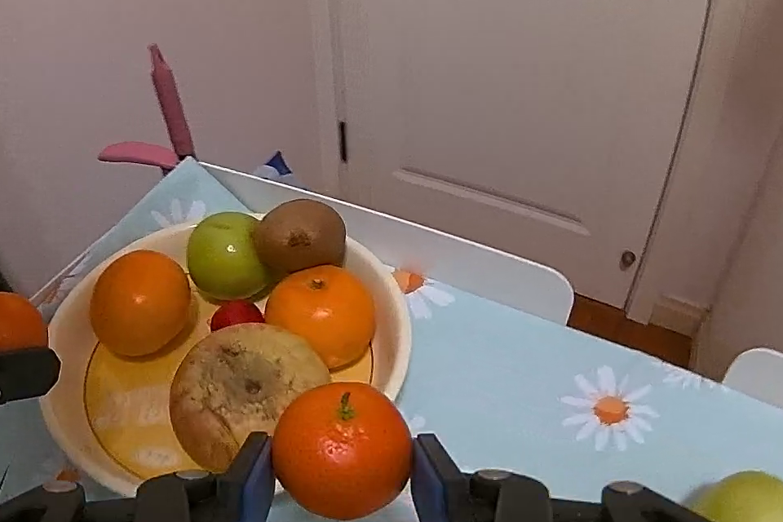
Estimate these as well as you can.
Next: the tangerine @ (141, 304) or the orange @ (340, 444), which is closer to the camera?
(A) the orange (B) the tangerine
A

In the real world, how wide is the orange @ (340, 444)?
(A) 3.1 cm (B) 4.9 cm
A

